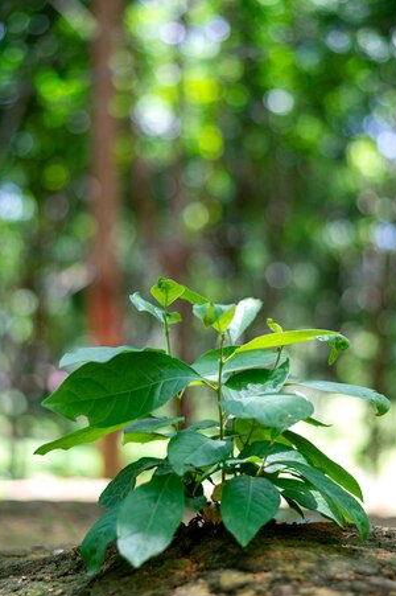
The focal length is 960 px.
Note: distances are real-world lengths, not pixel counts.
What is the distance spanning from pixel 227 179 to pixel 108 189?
9730 mm

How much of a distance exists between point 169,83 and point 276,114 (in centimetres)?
317

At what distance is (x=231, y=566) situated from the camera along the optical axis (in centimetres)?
274

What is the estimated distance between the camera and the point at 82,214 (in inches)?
879

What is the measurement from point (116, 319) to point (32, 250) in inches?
453

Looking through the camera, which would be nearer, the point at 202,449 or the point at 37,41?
the point at 202,449

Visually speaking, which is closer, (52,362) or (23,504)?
(23,504)

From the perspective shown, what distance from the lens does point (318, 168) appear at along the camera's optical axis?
20286 millimetres

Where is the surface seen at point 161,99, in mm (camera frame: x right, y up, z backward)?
(-614, 3351, -16172)

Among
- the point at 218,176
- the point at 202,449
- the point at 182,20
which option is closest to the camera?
the point at 202,449

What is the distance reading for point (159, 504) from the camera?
8.95 ft

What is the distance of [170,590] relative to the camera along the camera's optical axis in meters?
2.69

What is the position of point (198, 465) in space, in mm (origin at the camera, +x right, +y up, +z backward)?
(2, -476, -2711)

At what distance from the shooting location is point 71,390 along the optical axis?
2.92 metres

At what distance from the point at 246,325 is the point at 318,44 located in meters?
13.2

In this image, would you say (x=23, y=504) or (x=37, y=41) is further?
(x=37, y=41)

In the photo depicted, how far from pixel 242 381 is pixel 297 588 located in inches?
28.8

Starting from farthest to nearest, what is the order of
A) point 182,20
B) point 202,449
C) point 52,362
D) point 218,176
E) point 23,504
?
point 52,362 > point 218,176 > point 182,20 > point 23,504 > point 202,449

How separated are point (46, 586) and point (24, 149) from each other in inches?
635

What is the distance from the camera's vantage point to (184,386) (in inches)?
116

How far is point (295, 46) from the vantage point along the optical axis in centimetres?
1604

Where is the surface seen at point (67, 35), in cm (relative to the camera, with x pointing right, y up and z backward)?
(-210, 424, -1543)

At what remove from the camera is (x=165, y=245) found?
45.6 feet
